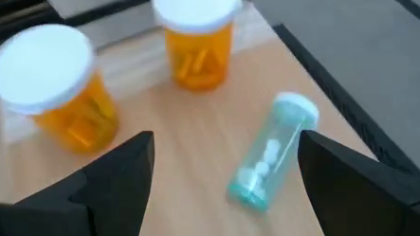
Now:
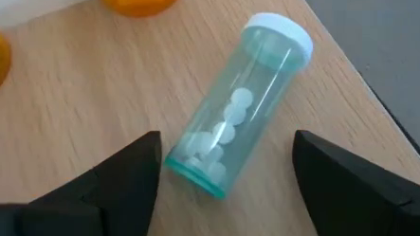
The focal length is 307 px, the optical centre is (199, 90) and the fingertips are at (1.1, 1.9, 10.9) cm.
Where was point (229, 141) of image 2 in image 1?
[267, 174]
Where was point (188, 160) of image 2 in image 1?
[240, 186]
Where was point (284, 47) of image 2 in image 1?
[300, 114]
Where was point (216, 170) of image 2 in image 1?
[259, 192]
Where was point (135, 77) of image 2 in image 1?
[199, 132]
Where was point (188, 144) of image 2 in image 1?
[240, 176]
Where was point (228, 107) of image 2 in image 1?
[265, 152]
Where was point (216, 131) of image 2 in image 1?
[257, 168]
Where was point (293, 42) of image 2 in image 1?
[305, 110]
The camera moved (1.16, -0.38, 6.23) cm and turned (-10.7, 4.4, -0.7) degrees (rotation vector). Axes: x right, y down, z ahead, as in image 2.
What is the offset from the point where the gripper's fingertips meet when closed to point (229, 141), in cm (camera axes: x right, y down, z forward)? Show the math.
In image 1: (267, 174)
Lens distortion: small
With the camera's turn undone = (267, 174) rotated by (10.7, -4.4, 0.7) degrees = (240, 115)
Disparity in y = 115 - 141 = -26 px
Pixels from centre = 115 - 90 = 25 px
Depth = (focal length * move down - pixels from centre * move ahead) / disparity = (307 * (-0.38) - 25 * 6.23) / (-26) = (-116.66 - 155.75) / (-26) = -272.41 / (-26) = 10.5 cm
Right of the camera = (x - centre x) * depth / focal length = (229 - 199) * 10.5 / 307 = 1.0 cm
Down from the camera = (y - centre y) * depth / focal length = (141 - 90) * 10.5 / 307 = 1.7 cm
From the fingertips = (right, down, depth) - fingertips = (1.0, 1.7, 10.5) - (1.1, 1.9, 10.9) = (-0.1, -0.2, -0.4) cm
If I closed now, would that point be between the fingertips? yes
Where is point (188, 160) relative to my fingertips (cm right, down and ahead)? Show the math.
In image 1: (240, 186)
Lens distortion: small
With the camera's turn undone = (240, 186) rotated by (10.7, -4.4, 0.7) degrees = (214, 126)
Disparity in y = 126 - 160 = -34 px
Pixels from centre = 126 - 90 = 36 px
Depth = (focal length * move down - pixels from centre * move ahead) / disparity = (307 * (-0.38) - 36 * 6.23) / (-34) = (-116.66 - 224.28) / (-34) = -340.94 / (-34) = 10.0 cm
Right of the camera = (x - centre x) * depth / focal length = (188 - 199) * 10.0 / 307 = -0.4 cm
Down from the camera = (y - centre y) * depth / focal length = (160 - 90) * 10.0 / 307 = 2.3 cm
From the fingertips = (right, down, depth) - fingertips = (-0.4, 2.3, 10.0) - (1.1, 1.9, 10.9) = (-1.5, 0.4, -0.9) cm
If I closed now, would that point be between the fingertips? yes
